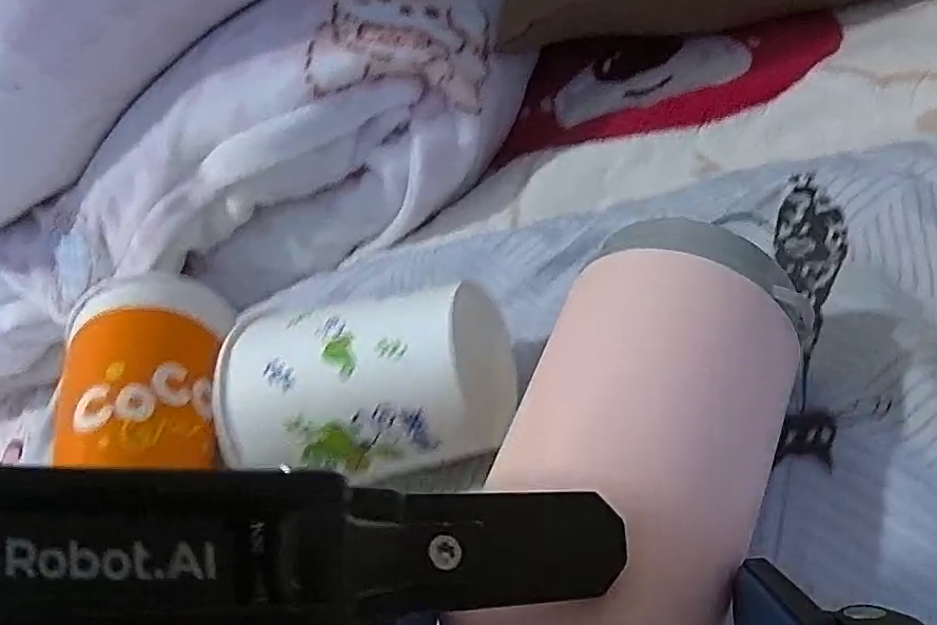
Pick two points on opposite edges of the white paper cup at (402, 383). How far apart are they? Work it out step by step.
Actual size ≈ 9.7 cm
Edge pixels: (216, 413), (515, 365)
Apparent size = √((515 − 216)² + (413 − 365)²) = 303 px
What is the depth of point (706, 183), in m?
0.288
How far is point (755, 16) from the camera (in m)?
0.377
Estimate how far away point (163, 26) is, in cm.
31.5
